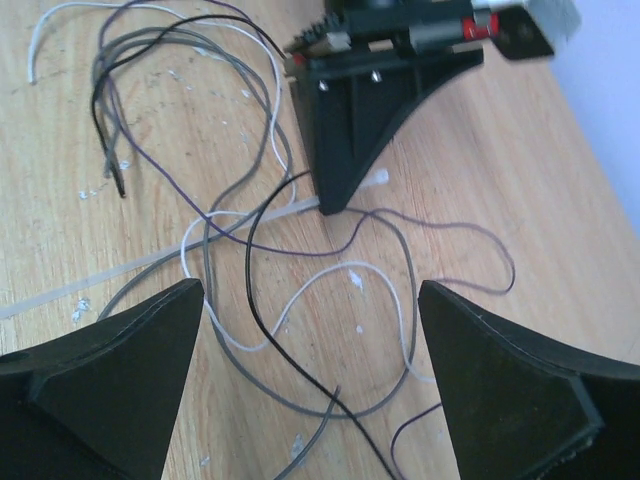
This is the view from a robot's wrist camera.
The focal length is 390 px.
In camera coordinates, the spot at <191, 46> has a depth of 28.2 cm.
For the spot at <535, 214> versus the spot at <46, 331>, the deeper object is the spot at <535, 214>.
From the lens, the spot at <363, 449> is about 24.0 cm away.
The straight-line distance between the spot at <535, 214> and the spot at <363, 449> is 31.0 cm.
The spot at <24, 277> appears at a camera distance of 19.0 cm.
